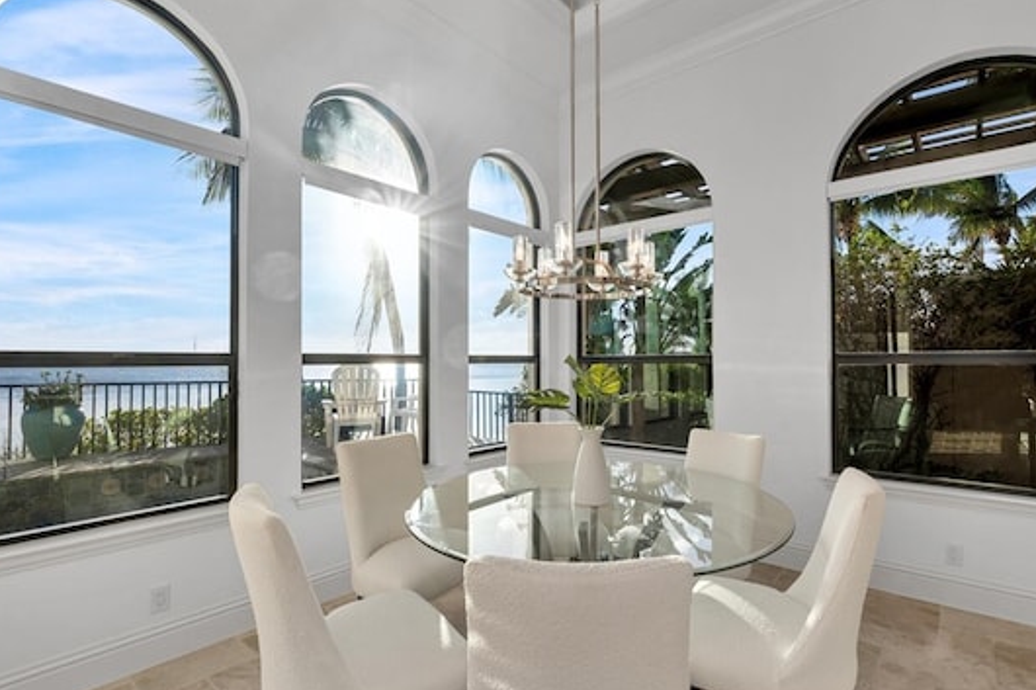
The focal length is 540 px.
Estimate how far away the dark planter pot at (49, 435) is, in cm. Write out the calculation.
Edge pixels: (21, 425), (84, 425)
Actual size ≈ 26.1 cm
Apparent size = 84 - 21 = 63 px
Distance from the camera = focal length × actual size / apparent size = 540 × 26.1 / 63 = 223.7 cm
